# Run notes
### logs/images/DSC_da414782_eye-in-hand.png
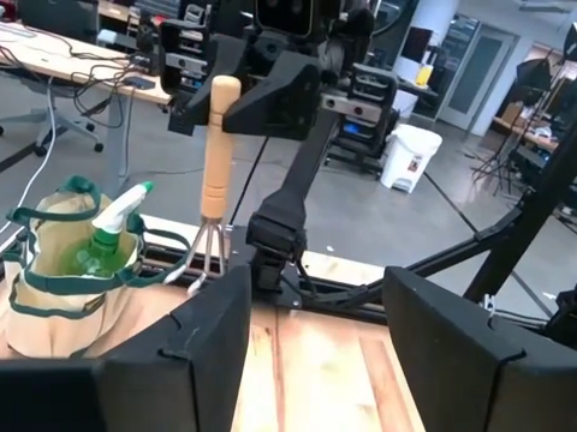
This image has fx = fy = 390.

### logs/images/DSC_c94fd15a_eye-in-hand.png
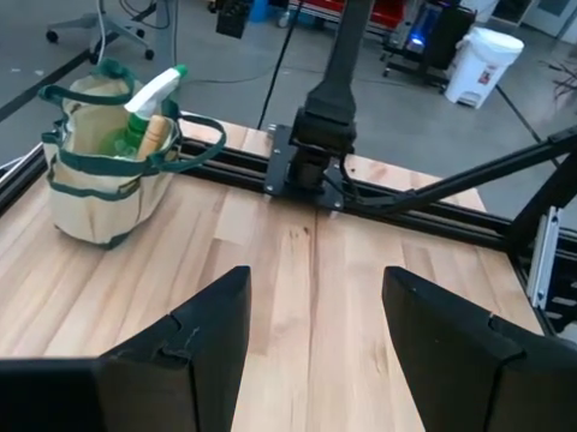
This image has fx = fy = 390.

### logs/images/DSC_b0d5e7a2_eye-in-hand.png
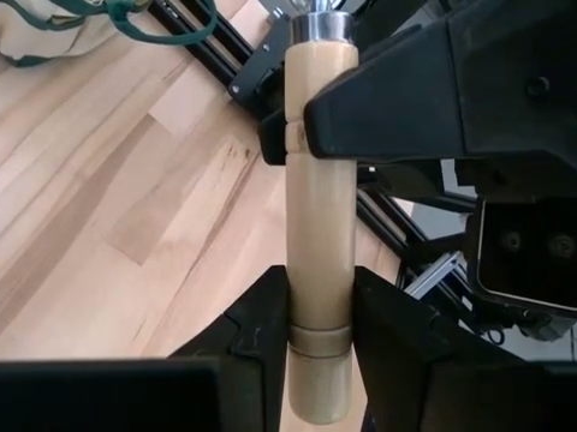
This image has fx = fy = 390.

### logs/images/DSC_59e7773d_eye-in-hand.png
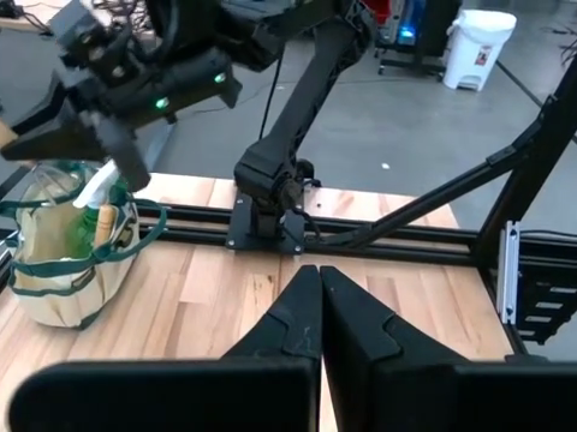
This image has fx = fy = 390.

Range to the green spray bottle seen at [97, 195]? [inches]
19.2
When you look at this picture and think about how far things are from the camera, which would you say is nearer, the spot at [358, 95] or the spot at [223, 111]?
spot at [223, 111]
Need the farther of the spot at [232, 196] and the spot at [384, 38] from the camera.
spot at [384, 38]
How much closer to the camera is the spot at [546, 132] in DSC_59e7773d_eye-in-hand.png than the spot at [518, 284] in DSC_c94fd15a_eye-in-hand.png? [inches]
4.2
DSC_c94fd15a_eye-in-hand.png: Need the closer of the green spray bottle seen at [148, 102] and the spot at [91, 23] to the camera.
green spray bottle seen at [148, 102]
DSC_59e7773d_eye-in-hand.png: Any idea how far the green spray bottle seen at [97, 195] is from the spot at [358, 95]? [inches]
120.9
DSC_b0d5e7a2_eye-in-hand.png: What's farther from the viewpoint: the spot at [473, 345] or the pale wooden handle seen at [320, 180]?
pale wooden handle seen at [320, 180]
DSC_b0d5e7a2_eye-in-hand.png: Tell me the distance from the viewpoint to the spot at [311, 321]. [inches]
3.7
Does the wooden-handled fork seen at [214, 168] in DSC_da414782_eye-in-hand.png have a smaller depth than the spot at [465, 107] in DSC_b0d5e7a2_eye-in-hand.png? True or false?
False.
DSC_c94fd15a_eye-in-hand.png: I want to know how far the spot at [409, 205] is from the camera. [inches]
23.8
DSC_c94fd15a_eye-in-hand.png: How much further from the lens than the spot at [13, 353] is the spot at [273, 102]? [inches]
93.7
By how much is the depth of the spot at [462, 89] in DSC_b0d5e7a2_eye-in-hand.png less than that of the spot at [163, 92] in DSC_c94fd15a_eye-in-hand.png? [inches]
14.5
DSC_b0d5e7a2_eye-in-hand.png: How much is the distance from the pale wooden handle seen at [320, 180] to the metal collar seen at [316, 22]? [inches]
1.4
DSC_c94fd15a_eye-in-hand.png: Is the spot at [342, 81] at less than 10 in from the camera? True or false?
False.
